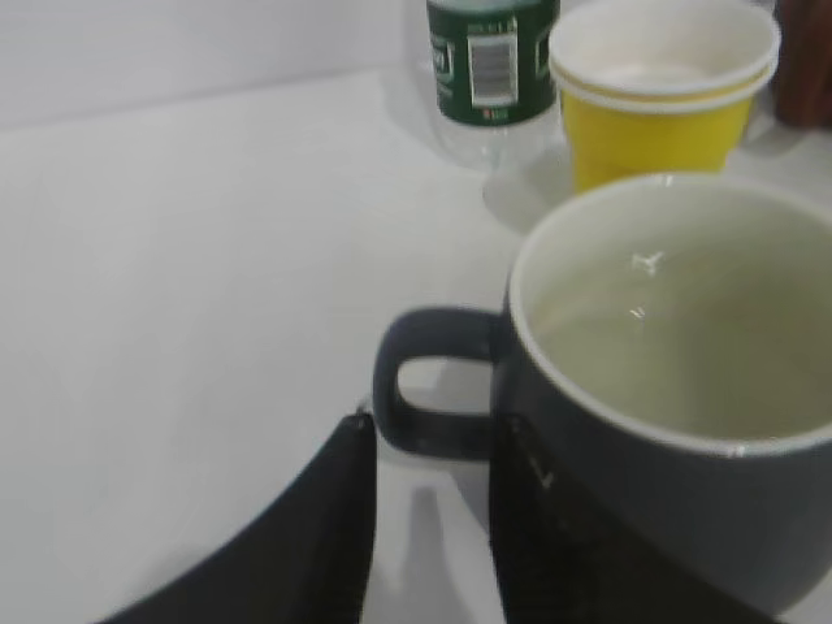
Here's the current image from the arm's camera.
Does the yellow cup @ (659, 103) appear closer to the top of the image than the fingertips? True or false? True
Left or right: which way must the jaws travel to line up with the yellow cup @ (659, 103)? right
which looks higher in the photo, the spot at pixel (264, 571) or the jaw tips The jaw tips
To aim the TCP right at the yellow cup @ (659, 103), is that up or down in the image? up
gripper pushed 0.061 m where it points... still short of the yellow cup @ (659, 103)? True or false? True
